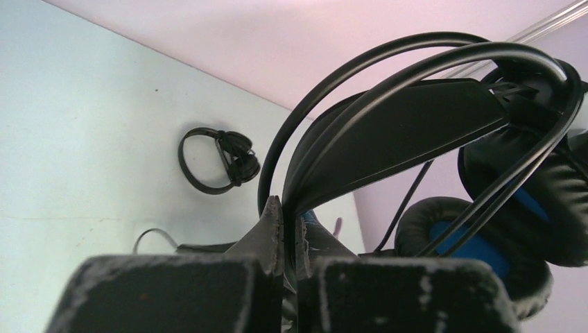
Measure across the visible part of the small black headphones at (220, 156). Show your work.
Actual size: about 16.2 cm
Edge pixels: (181, 170), (251, 146)
Size in pixels = sqrt((251 - 181)^2 + (170 - 146)^2) = 74 px
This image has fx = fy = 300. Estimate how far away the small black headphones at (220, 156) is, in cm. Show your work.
Depth = focal length * actual size / size in pixels = 300 * 16.2 / 74 = 65.7 cm
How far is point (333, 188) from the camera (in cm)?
11.4
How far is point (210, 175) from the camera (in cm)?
65.0
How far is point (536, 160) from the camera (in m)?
0.162
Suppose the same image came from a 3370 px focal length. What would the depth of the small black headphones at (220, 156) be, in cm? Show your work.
Depth = focal length * actual size / size in pixels = 3370 * 16.2 / 74 = 737.8 cm
